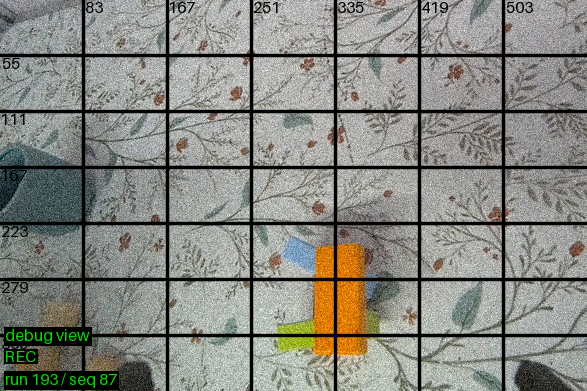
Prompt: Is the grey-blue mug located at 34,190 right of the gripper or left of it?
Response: left

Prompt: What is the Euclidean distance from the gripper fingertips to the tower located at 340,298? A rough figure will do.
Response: 14 cm

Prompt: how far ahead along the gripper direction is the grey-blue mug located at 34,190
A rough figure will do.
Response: 26 cm

